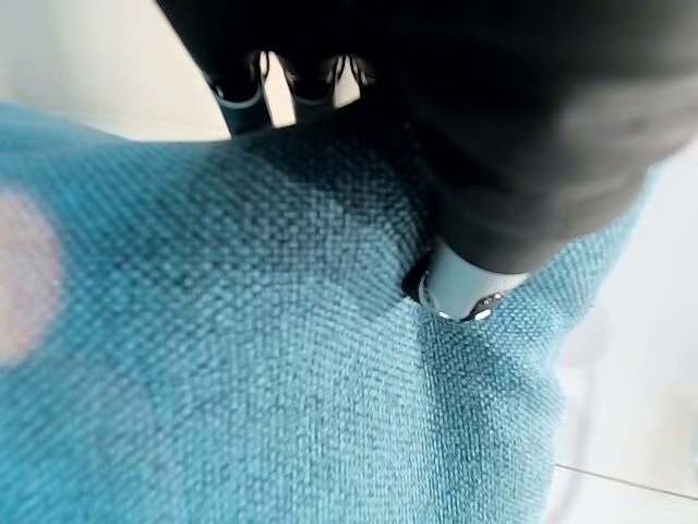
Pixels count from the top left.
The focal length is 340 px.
<question>Measure how far the spot at [477, 389] and the spot at [137, 366] are from each other. Report lengths in centimeters.</question>
<answer>10.1</answer>
<question>Measure the straight-line distance from the spot at [443, 508] to the spot at [533, 478]. Report lengths in centimeters.</question>
<answer>3.9</answer>
<question>Which is closest to the camera between the spot at [443, 508] and the spot at [137, 366]?</question>
<answer>spot at [137, 366]</answer>
<question>Say the depth of the spot at [171, 296]. Report lengths in centimeters.</question>
<answer>7.7</answer>
<question>distance camera the spot at [533, 478]
Report lengths in centimeters.</question>
<answer>12.8</answer>
<question>which one is more distant the spot at [2, 369] or the spot at [477, 389]</question>
<answer>spot at [477, 389]</answer>
